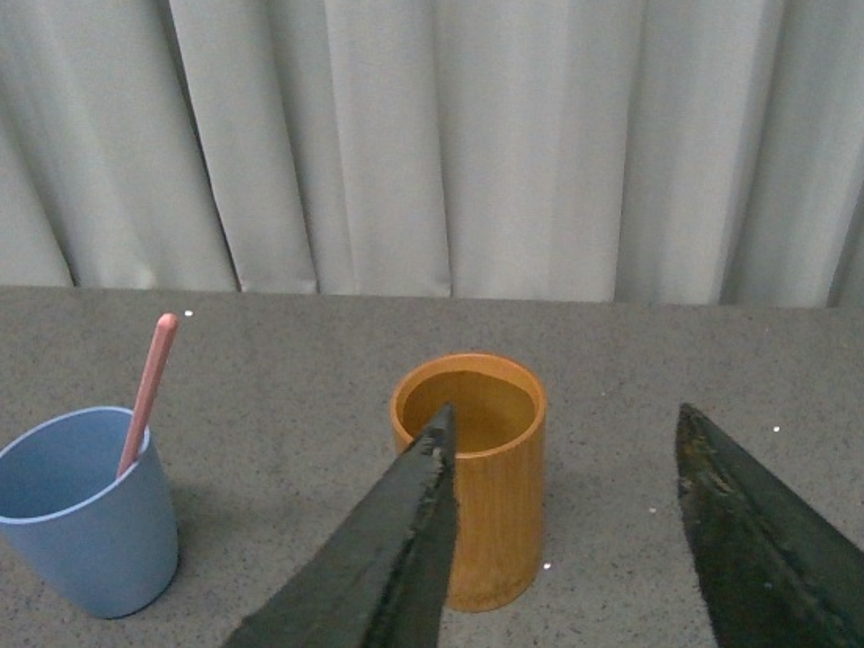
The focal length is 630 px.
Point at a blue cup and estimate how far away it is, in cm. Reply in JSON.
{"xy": [99, 534], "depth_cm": 31.0}
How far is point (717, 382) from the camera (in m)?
0.521
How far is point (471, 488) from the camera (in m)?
0.300
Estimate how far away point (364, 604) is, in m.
0.061
